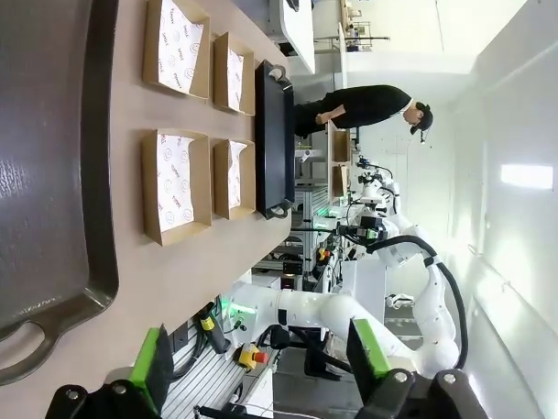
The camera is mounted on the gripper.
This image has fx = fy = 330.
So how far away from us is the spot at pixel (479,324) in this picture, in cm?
332.1 centimetres, roughly.
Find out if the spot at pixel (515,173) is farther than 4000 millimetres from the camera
Nope.
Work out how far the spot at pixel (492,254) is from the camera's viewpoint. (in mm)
Roughly 3117 millimetres from the viewpoint.
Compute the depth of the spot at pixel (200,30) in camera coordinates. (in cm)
Close to 48.5 centimetres.
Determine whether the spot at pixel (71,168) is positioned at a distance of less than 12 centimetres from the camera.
Nope.
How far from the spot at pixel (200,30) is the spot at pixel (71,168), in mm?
Just about 337 millimetres.
